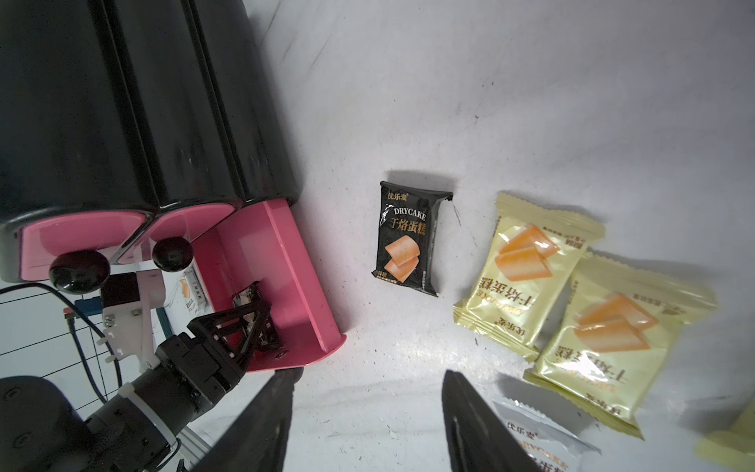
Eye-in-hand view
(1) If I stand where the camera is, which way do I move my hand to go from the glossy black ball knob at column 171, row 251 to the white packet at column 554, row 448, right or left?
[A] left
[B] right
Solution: [B]
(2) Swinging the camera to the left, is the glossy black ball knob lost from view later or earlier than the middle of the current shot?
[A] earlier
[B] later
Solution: [B]
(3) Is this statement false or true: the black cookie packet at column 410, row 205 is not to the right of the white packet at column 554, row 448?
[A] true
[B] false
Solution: [A]
